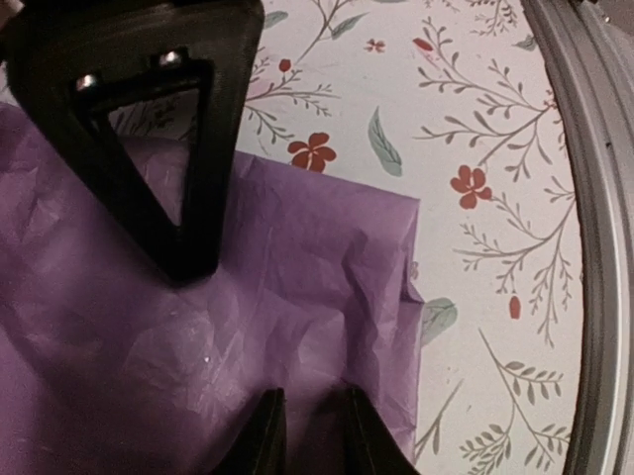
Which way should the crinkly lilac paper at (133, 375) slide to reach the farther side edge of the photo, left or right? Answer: Right.
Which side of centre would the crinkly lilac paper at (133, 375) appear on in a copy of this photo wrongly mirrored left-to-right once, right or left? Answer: Right.
